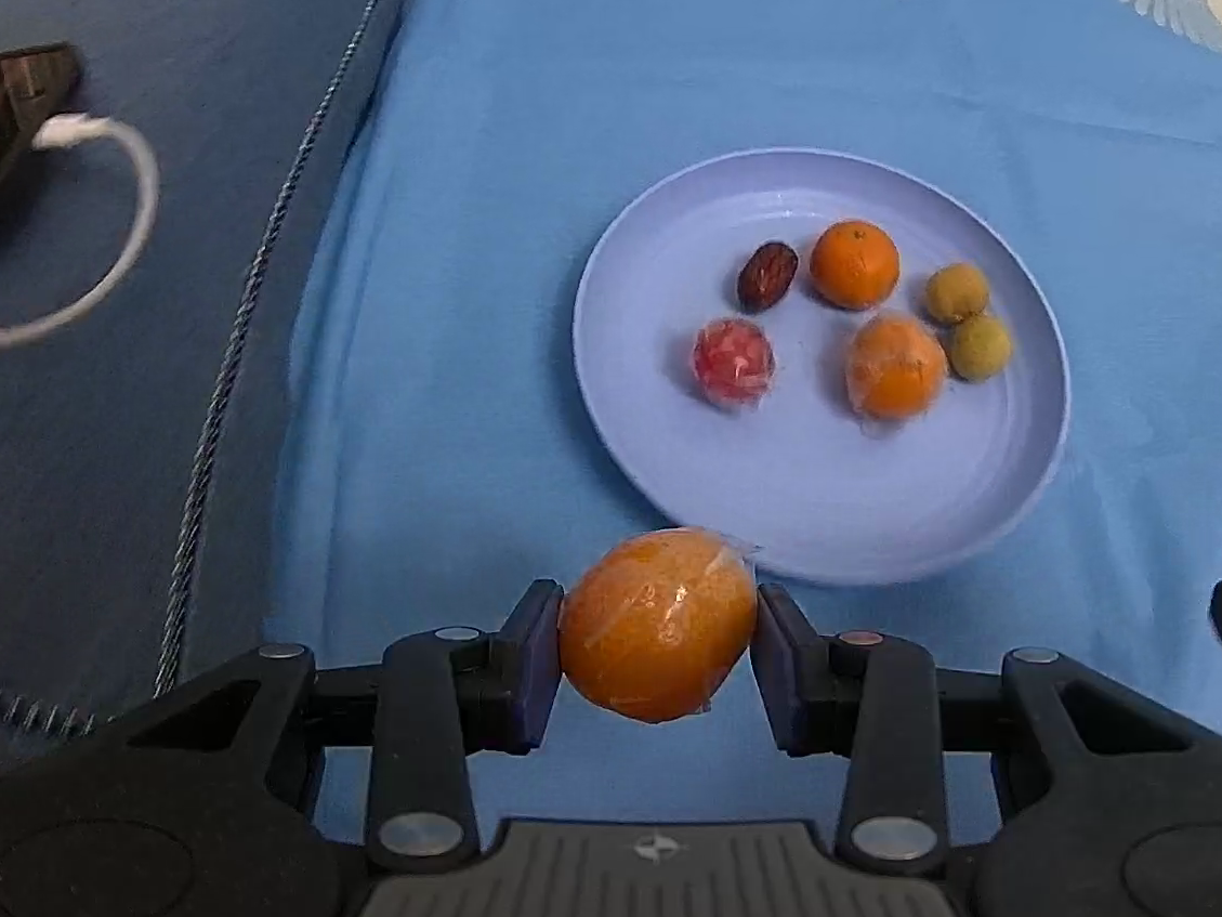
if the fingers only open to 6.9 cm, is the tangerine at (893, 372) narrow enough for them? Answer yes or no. yes
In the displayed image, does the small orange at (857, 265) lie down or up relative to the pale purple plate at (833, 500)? up
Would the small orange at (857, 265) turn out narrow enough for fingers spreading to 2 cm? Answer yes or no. no
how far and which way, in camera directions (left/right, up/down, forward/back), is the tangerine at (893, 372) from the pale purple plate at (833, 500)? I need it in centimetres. right by 2.1 cm, up by 4.7 cm, back by 0.7 cm
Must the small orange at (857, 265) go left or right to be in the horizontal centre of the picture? left
